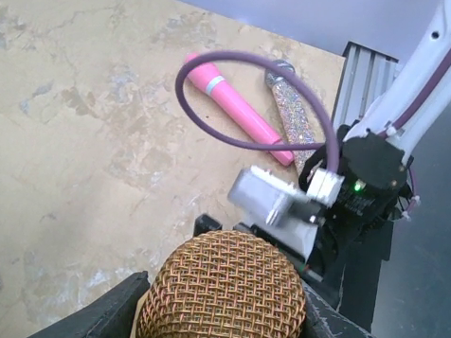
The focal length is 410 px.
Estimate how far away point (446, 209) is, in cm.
63.4
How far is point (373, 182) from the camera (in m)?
0.302
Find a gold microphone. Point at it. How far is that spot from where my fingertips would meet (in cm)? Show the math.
Where the fingertips would meet: at (218, 284), depth ≈ 14.8 cm
Gold microphone: at (218, 318), depth ≈ 9.5 cm
Forward = object depth − fingertip depth = 9.5 − 14.8 = -5.3 cm
Right of the fingertips ≈ 0.3 cm
Down from the fingertips ≈ -0.1 cm
Total distance = √(forward² + right² + down²) = √((-5.3)² + 0.3² + (-0.1)²) = 5.3 cm
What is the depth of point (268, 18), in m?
0.764
